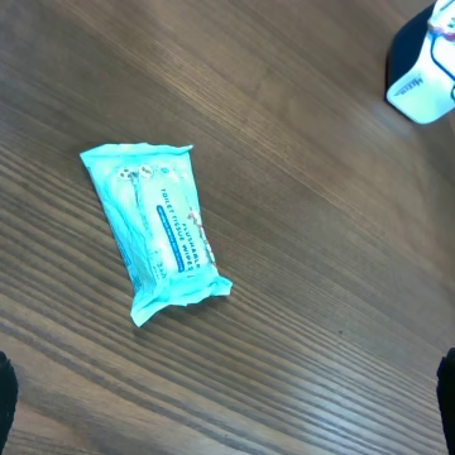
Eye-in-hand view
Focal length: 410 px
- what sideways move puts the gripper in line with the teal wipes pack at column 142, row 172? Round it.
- left by 6 cm
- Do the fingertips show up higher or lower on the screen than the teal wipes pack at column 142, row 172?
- lower
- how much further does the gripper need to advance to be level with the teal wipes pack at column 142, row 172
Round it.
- 20 cm
